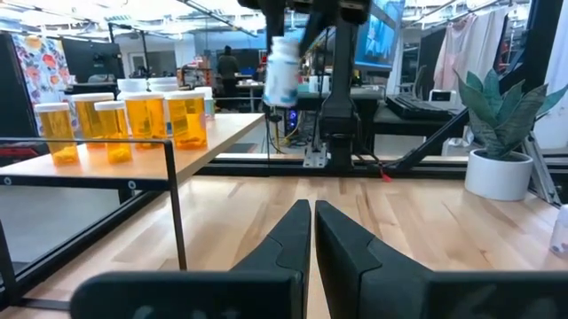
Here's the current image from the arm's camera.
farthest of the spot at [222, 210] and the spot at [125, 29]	spot at [125, 29]
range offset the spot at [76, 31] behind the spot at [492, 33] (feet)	2
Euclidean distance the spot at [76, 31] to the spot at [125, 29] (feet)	2
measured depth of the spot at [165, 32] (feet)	14
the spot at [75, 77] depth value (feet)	11
